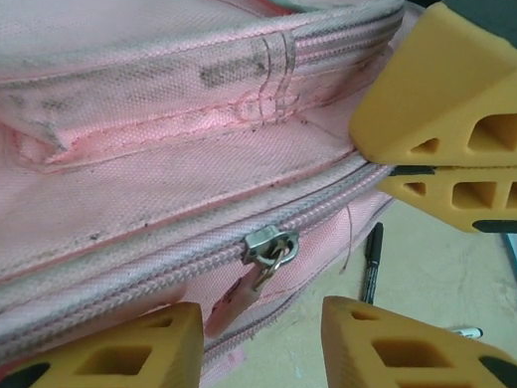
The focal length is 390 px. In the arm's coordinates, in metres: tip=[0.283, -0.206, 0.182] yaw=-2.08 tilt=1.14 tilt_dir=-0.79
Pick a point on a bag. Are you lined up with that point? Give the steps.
Bag: at (145, 140)
Going straight down, the gripper lands at: (248, 319)
Error right in the picture ≈ -0.036 m
Error up in the picture ≈ 0.034 m
Picture right, in the arm's axes = (cos(yaw), sin(yaw)) = (cos(-2.08), sin(-2.08)) = (-0.487, -0.873)
Picture up, in the arm's axes = (-sin(yaw), cos(yaw)) = (0.873, -0.487)
Move = error right * picture right + error up * picture up = -0.036 * (-0.487, -0.873) + 0.034 * (0.873, -0.487) = (0.047, 0.015) m
New position = tip + move = (0.283, -0.206) + (0.047, 0.015) = (0.330, -0.191) m
Distance to move = sqrt(0.047^2 + 0.015^2) = 0.049 m
Lined up (within 0.02 m)? 0.049 >= 0.02, so no
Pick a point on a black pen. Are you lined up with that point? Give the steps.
Black pen: at (369, 291)
Going straight down, the gripper lands at: (248, 319)
Error right in the picture ≈ 0.210 m
Error up in the picture ≈ 0.084 m
Picture right, in the arm's axes = (cos(yaw), sin(yaw)) = (cos(-2.08), sin(-2.08)) = (-0.487, -0.873)
Picture up, in the arm's axes = (-sin(yaw), cos(yaw)) = (0.873, -0.487)
Move = error right * picture right + error up * picture up = 0.210 * (-0.487, -0.873) + 0.084 * (0.873, -0.487) = (-0.029, -0.224) m
New position = tip + move = (0.283, -0.206) + (-0.029, -0.224) = (0.254, -0.430) m
Distance to move = sqrt((-0.029)^2 + (-0.224)^2) = 0.226 m
Lined up (within 0.02 m)? 0.226 >= 0.02, so no
